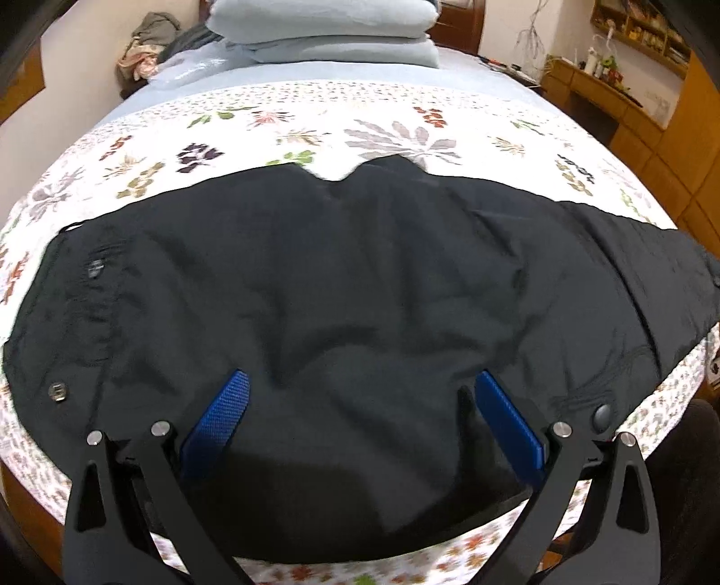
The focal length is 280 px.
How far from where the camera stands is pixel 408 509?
0.093 meters

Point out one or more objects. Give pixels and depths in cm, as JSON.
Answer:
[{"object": "floral bedspread", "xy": [279, 130], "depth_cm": 32.6}]

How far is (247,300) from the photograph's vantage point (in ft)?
0.456

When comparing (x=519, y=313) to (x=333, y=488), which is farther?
(x=519, y=313)

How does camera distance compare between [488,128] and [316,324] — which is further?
[488,128]

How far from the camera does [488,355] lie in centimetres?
13.5

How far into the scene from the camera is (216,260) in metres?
0.144

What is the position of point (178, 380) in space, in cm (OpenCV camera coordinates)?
(-9.3, 4.3, 11.2)

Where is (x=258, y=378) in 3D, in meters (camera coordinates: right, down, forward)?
(-0.050, 0.040, 0.123)

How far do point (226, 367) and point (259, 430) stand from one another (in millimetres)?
36

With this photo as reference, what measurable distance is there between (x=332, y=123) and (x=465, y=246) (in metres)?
0.326

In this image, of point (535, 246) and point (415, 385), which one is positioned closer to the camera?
point (415, 385)

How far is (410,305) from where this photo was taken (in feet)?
0.476

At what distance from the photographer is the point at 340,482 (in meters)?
0.099

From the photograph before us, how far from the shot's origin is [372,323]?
0.140 metres

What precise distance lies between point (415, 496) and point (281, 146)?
35.7 cm

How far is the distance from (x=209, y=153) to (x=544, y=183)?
1.489 feet

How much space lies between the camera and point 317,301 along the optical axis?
0.465ft
